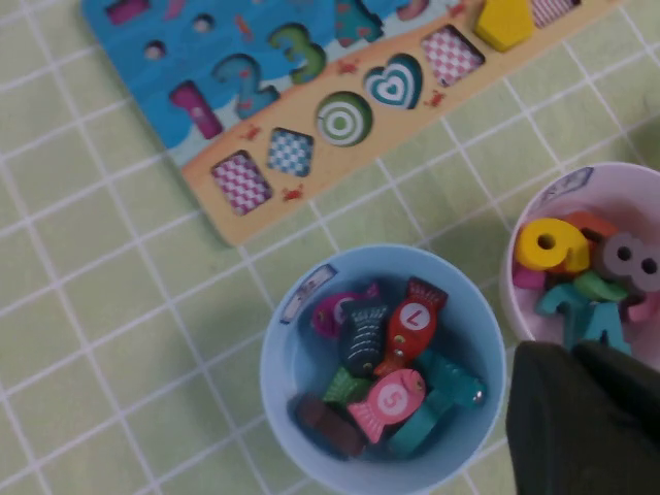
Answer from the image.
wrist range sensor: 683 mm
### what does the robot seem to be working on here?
sorting puzzle pieces

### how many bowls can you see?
two

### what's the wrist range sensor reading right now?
683 mm

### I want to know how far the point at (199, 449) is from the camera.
33.8 cm

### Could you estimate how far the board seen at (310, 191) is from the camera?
36.9 cm

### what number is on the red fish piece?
7

